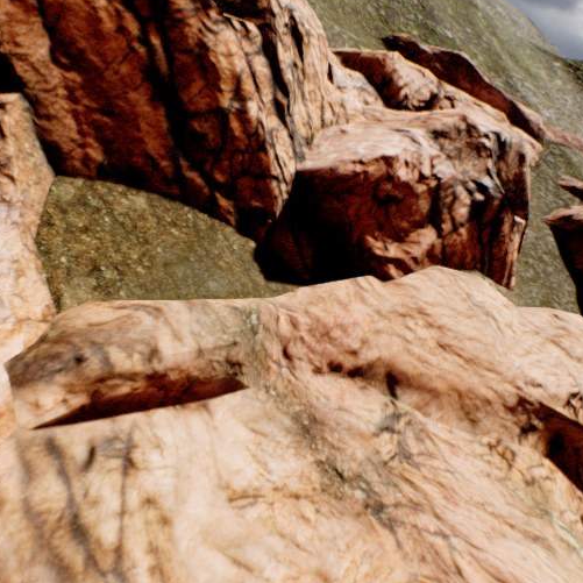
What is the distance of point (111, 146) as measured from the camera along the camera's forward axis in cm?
1396

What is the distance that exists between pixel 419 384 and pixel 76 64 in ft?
55.6

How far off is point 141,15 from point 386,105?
56.6 feet

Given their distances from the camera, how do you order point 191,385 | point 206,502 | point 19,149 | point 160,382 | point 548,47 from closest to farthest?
point 206,502 < point 160,382 < point 191,385 < point 19,149 < point 548,47

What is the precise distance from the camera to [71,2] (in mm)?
12803

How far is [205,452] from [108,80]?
43.5 ft

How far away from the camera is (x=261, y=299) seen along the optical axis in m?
14.1

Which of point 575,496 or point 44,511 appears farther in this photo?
point 575,496

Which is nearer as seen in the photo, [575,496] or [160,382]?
[160,382]

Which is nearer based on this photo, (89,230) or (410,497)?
(410,497)

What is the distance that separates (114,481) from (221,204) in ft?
34.9

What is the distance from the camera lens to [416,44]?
34090mm

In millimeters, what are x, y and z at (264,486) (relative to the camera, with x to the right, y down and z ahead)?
(-675, 4895, 9380)

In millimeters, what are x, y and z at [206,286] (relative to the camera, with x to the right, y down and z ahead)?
(-3104, -172, 13561)

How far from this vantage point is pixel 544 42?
78.0 m

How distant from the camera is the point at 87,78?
13339 millimetres

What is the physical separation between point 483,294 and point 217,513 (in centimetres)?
1427

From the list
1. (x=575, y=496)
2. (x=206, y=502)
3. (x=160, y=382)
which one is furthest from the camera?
(x=575, y=496)

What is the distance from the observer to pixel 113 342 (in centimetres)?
926

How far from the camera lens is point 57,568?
21.9ft

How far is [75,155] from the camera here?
44.5 ft

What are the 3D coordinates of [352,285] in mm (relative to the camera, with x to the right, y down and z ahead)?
(2507, -245, 15480)

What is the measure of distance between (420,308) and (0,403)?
1373 centimetres
